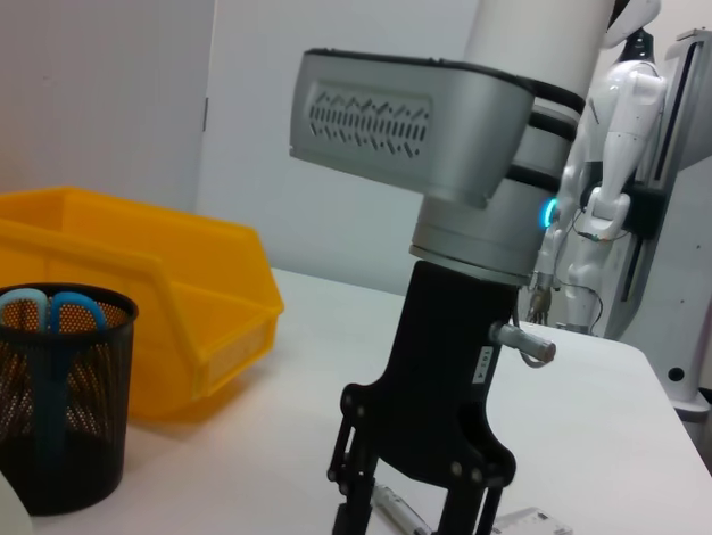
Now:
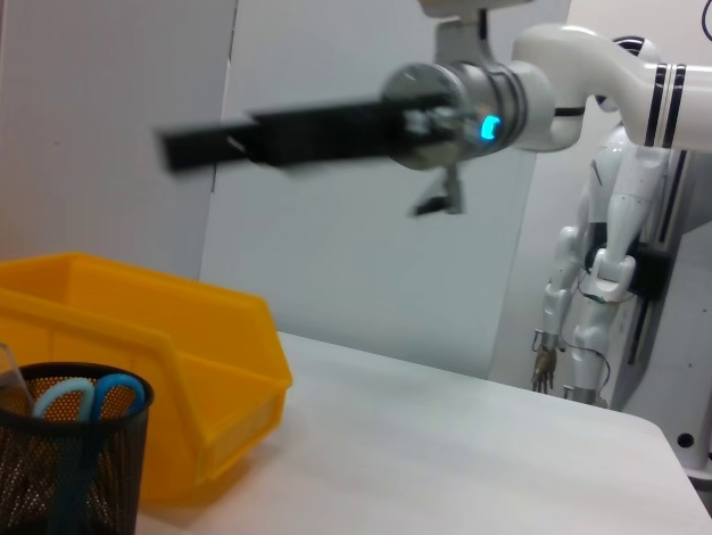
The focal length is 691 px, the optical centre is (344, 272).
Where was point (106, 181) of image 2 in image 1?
[96, 116]
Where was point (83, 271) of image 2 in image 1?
[77, 204]
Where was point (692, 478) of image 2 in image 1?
[678, 409]
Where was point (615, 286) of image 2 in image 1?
[609, 224]
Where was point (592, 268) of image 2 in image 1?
[586, 206]
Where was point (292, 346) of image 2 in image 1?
[285, 280]
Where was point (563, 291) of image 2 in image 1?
[559, 232]
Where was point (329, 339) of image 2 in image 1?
[322, 275]
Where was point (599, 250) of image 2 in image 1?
[595, 189]
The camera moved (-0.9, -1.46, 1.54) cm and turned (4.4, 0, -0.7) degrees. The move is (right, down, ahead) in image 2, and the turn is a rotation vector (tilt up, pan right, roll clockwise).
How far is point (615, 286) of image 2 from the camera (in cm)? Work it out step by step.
Match in image 1: (609, 224)
Lens distortion: small
With the camera's turn undone = (609, 224) rotated by (-4.4, 0, 0.7) degrees = (609, 280)
Shift in x = 609 − 615 = -6 px, too small to triangulate
Depth by eye ≈ 188.7 cm
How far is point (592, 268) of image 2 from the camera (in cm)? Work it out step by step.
Match in image 1: (586, 206)
Lens distortion: small
With the camera's turn undone = (586, 206) rotated by (-4.4, 0, 0.7) degrees = (585, 262)
Shift in x = 585 − 592 = -7 px, too small to triangulate
Depth by eye ≈ 197.8 cm
